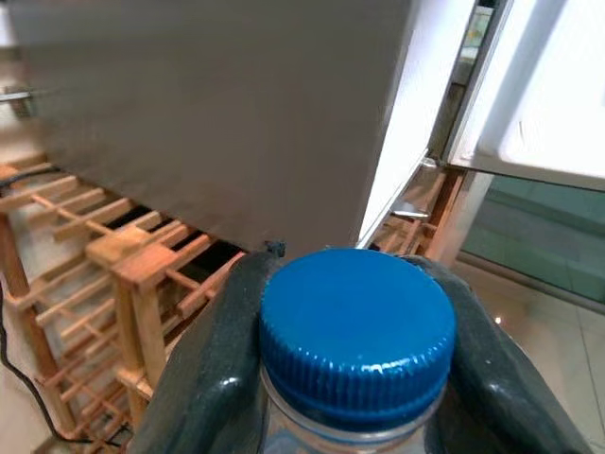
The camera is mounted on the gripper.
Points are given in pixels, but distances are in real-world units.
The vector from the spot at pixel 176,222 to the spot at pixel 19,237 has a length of 23.9 centimetres.
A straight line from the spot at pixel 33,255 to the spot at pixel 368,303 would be 58.7 centimetres long.
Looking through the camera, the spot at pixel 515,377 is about 5.7 centimetres away.
